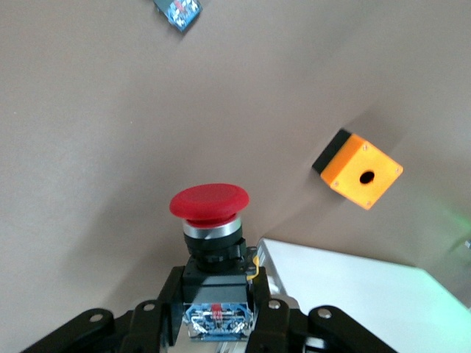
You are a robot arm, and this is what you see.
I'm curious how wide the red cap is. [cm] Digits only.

4.0

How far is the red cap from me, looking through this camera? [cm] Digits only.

14.0

